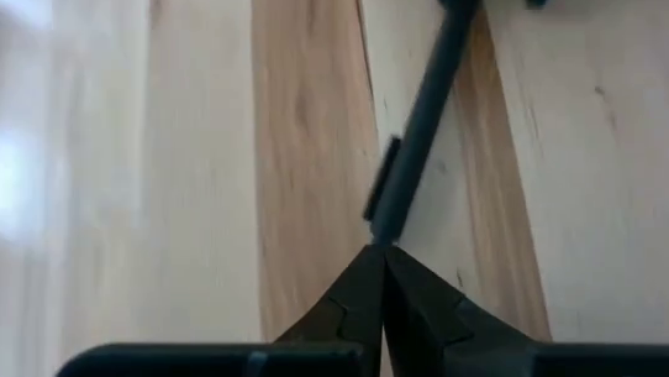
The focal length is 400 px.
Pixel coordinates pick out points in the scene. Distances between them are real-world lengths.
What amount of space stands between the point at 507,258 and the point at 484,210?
0.02 metres

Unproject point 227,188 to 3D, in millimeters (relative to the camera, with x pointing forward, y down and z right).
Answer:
(140, 0, -37)

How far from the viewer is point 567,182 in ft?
0.40

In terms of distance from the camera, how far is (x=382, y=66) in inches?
5.58

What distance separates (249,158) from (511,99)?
0.09 meters

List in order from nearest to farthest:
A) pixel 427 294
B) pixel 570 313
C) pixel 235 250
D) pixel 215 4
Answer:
1. pixel 427 294
2. pixel 570 313
3. pixel 235 250
4. pixel 215 4

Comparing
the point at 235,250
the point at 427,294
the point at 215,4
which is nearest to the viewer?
the point at 427,294

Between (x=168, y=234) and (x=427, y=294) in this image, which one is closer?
(x=427, y=294)

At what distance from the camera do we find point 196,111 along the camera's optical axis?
14.9 cm

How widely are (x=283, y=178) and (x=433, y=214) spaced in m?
0.05

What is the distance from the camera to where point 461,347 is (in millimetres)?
55

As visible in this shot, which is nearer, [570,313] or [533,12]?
[570,313]

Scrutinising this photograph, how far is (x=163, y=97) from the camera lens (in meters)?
0.15

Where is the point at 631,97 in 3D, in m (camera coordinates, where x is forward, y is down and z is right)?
(0.125, -0.030, 0.096)

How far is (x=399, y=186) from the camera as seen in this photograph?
0.412 feet

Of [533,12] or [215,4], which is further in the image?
[215,4]

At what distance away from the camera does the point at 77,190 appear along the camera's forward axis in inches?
5.88

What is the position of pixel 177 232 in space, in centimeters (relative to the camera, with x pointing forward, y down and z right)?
(13.9, 1.5, -5.4)

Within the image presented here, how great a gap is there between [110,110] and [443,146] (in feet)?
0.41

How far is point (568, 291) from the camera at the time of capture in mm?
115

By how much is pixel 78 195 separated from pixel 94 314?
0.04 m

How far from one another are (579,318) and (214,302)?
0.11 m

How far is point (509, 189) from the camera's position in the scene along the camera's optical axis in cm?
12.5
